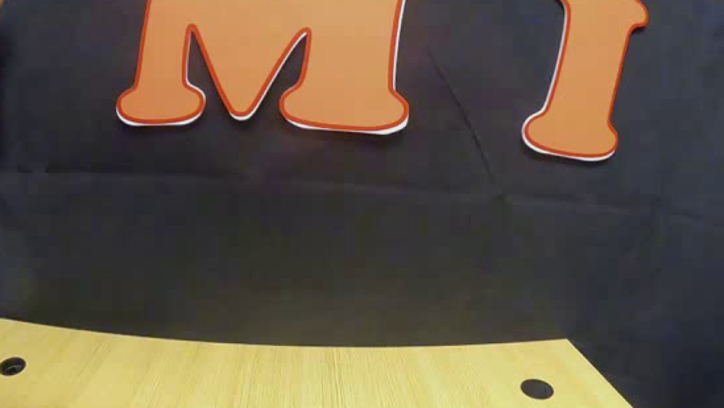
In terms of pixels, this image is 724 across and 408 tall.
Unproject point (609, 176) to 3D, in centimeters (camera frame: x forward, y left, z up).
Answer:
(57.8, -38.2, 6.0)

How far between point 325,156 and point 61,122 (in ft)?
1.29

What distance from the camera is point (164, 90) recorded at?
1.599ft

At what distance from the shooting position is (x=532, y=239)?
614 millimetres

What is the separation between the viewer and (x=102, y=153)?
1.674ft

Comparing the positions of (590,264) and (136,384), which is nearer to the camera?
(136,384)

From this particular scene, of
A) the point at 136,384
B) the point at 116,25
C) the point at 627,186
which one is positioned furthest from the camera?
the point at 627,186

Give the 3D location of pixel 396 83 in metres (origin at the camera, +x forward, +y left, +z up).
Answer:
(0.511, -0.041, 0.172)

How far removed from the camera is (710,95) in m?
0.52

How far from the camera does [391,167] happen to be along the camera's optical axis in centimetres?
55.4

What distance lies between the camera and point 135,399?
0.47 m

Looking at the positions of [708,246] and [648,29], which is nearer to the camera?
[648,29]

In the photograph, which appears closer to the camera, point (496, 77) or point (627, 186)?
point (496, 77)

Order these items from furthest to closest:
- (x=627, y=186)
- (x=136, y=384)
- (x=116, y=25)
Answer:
(x=627, y=186) → (x=136, y=384) → (x=116, y=25)

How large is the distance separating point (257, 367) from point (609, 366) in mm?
679

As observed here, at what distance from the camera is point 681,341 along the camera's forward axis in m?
0.66

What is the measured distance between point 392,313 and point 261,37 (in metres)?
0.49

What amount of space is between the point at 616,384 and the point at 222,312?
2.573ft

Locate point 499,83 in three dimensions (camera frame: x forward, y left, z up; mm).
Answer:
(518, -176, 184)

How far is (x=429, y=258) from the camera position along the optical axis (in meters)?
0.61

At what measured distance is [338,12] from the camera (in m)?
0.47

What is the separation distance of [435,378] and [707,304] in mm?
639

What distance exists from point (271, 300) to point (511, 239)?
0.38 meters
